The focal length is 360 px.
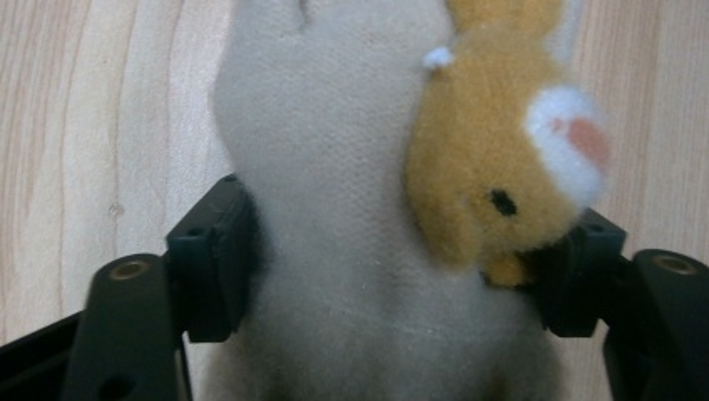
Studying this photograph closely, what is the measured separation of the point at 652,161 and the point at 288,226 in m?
0.11

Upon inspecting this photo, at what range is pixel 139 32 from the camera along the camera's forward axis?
0.11 metres

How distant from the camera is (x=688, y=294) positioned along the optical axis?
0.177 feet

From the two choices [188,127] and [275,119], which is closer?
[275,119]

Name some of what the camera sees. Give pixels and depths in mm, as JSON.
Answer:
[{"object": "cream fur", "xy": [335, 208], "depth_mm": 69}]

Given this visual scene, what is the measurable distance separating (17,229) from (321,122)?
3.97 inches

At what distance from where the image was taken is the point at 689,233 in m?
0.10

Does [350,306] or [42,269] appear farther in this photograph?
[42,269]

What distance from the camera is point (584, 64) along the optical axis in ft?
0.35

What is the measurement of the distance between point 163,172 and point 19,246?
0.151 ft

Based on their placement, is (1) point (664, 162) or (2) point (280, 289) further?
(1) point (664, 162)

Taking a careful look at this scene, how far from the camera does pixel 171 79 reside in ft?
0.35

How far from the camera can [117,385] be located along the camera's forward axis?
1.73 inches

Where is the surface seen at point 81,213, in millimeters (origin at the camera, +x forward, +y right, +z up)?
(104, -79, -4)

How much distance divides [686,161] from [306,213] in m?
0.11

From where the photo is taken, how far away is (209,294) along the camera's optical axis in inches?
2.63

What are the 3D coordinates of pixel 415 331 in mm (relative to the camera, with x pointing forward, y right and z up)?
(73, 13, -27)

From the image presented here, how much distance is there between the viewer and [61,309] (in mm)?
102
